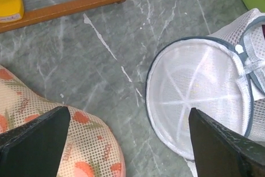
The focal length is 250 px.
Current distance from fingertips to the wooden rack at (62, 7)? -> 30 centimetres
